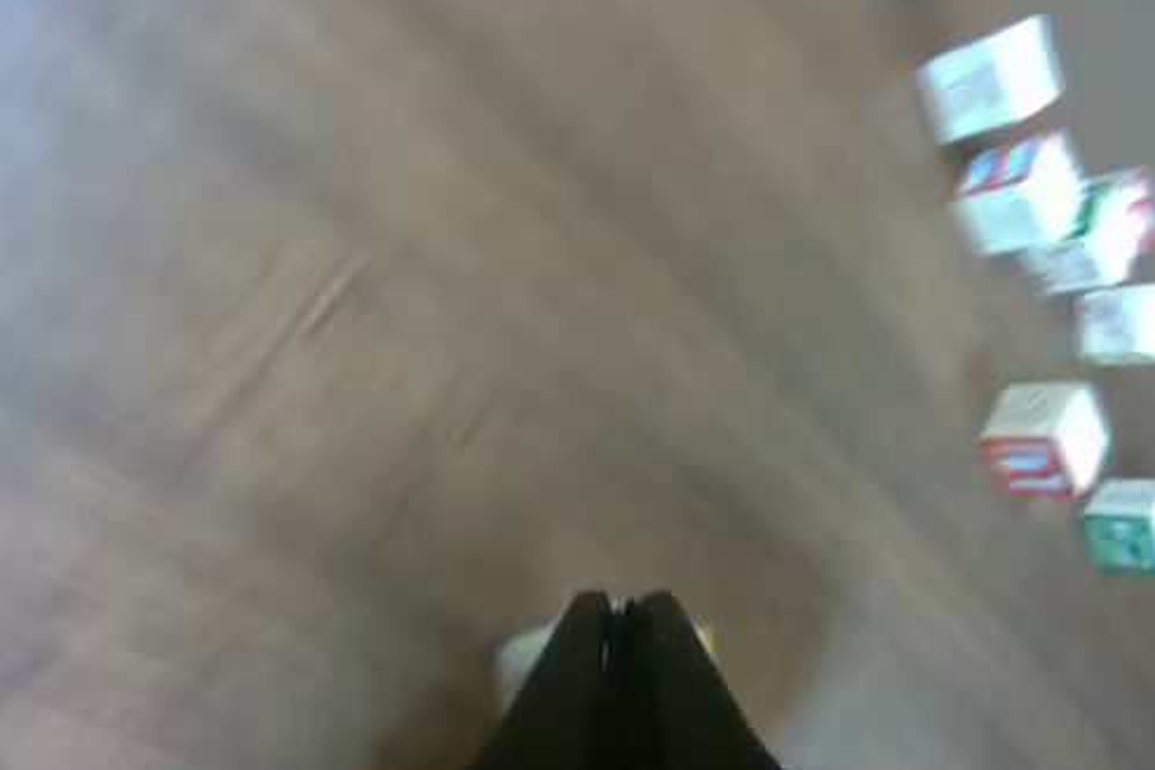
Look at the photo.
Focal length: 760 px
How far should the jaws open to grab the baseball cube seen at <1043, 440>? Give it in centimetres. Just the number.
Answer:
4.7
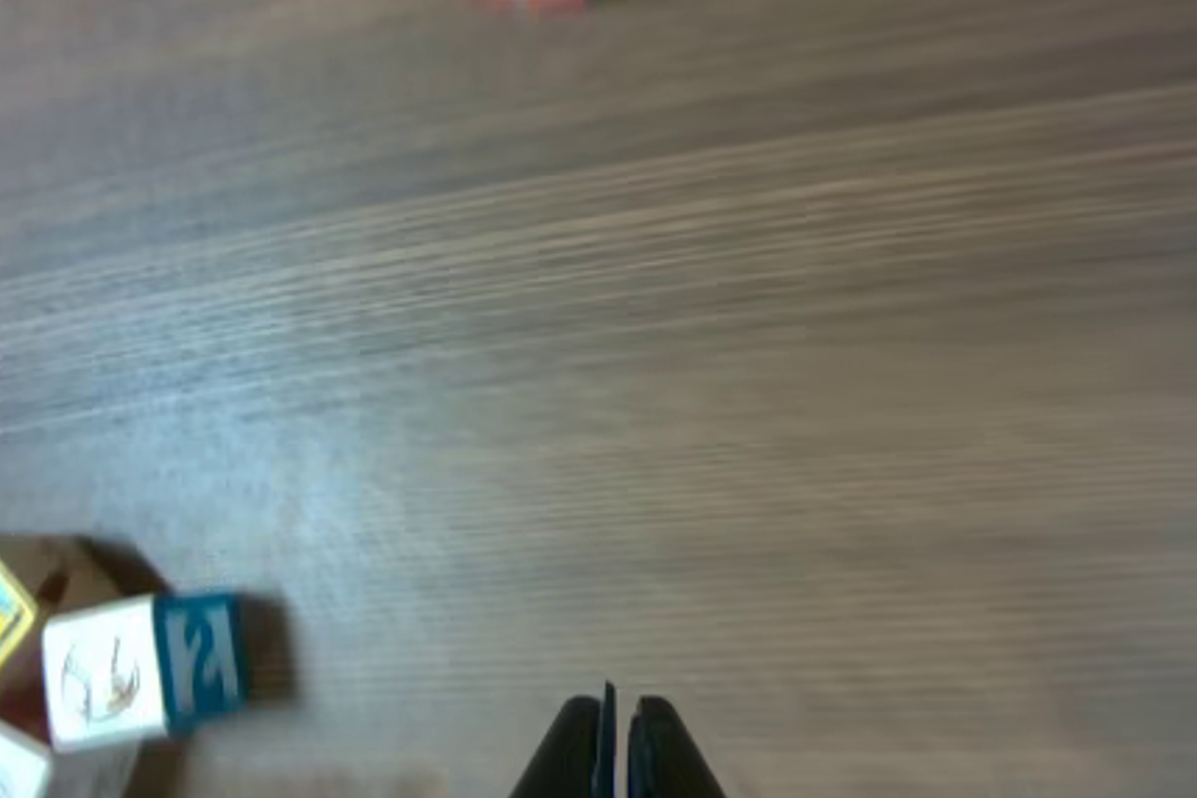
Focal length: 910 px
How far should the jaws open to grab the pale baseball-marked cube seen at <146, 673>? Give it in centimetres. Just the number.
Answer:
3.0
